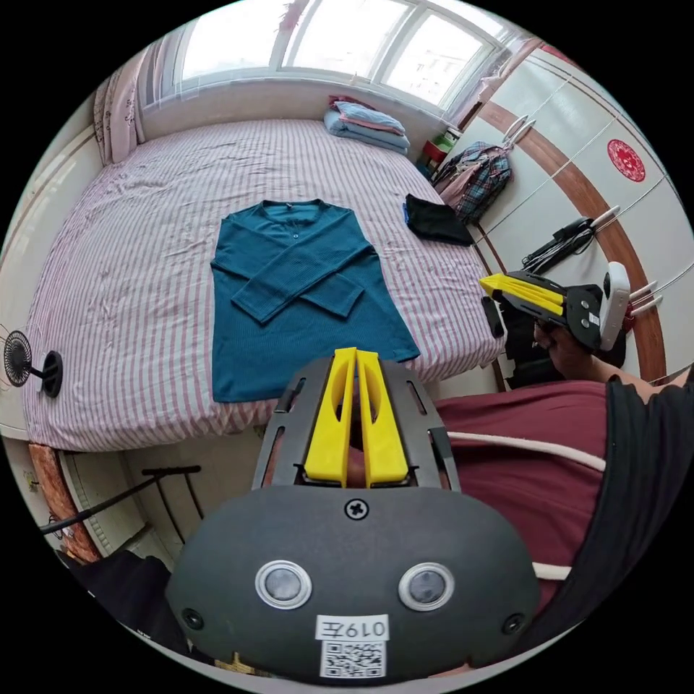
Input: Find the distance between point <245, 291> and the camera.
Output: 527 millimetres
Input: Tell me the distance from the camera to point <308, 309>.
Output: 571 millimetres
Input: Say how far point <360, 183> is from point <293, 217>.
Output: 487 millimetres
Input: Distance of point <413, 176> relative to point <316, 199>?
Output: 845 millimetres
Input: Give me the depth of point <293, 217>.
Output: 647 millimetres
Input: distance camera point <316, 199>
Output: 685 millimetres
Input: From where the camera sits, does point <413, 176> lie nearer than point <360, 183>? Reply YES or NO.
Output: NO
Input: need distance point <245, 291> to point <204, 492>
Output: 1083 millimetres
